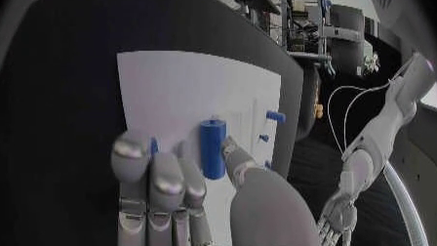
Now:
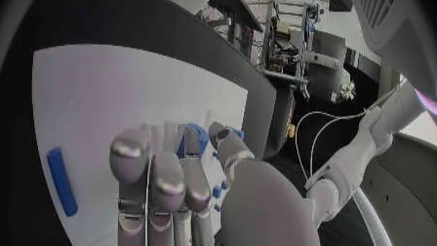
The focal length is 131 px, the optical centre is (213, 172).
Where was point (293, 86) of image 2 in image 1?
[317, 64]
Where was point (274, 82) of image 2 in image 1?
[301, 63]
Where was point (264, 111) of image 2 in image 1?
[295, 93]
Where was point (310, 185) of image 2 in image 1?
[346, 158]
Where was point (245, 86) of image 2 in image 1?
[278, 71]
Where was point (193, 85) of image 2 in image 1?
[242, 75]
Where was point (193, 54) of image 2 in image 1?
[239, 48]
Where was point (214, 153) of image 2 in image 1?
[259, 135]
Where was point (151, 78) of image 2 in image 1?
[212, 71]
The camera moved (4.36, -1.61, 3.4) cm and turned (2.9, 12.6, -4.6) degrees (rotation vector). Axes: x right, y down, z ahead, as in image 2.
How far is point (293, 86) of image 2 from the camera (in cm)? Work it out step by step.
In image 1: (317, 64)
Lens distortion: too large to triangulate
Depth ≈ 118.4 cm
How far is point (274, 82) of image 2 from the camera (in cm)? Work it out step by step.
In image 1: (301, 63)
Lens distortion: too large to triangulate
Depth ≈ 117.7 cm
